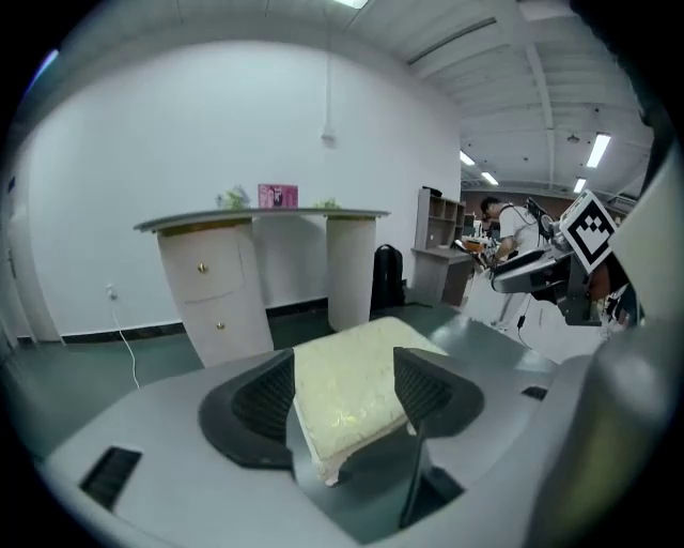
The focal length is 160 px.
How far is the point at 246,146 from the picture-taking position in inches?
27.13

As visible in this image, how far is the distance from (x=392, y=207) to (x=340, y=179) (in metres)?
0.51

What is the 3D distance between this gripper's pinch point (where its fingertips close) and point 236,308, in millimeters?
643

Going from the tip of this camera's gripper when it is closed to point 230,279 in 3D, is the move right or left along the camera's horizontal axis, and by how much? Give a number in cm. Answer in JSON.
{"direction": "left", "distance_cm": 42.6}

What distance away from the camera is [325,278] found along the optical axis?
1.17 metres

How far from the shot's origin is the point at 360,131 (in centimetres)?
94.3

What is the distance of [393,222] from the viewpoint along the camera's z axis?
1.30m

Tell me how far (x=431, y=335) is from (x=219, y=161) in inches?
65.65

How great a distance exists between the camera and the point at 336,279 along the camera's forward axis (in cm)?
88.4

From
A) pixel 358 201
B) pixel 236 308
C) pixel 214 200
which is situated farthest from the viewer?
pixel 358 201

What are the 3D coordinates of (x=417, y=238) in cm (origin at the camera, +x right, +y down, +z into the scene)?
(74.3, -33.0, 149.8)

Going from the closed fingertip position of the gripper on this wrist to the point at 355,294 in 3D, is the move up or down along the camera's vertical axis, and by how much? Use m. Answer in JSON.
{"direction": "down", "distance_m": 0.076}

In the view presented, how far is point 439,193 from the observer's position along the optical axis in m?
1.35

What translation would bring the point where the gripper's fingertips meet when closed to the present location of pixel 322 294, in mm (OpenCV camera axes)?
(-158, 122, 1085)

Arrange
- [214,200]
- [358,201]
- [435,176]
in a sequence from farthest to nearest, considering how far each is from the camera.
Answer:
1. [435,176]
2. [358,201]
3. [214,200]

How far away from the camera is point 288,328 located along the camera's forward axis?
99.0cm

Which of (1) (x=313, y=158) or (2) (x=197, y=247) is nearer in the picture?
(2) (x=197, y=247)

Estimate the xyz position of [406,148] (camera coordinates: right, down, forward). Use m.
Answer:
(0.557, -1.068, 1.146)

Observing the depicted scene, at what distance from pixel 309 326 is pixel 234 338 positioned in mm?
494

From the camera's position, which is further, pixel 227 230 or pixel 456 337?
pixel 456 337

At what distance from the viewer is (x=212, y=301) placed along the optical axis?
1.679 ft

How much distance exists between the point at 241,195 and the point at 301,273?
0.61m

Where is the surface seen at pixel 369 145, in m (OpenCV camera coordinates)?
(0.198, -0.930, 1.003)

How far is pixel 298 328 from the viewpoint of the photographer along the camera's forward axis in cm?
100.1

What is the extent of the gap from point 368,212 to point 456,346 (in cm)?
99.6

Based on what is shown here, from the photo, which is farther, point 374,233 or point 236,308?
point 374,233

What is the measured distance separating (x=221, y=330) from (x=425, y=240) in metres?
1.67
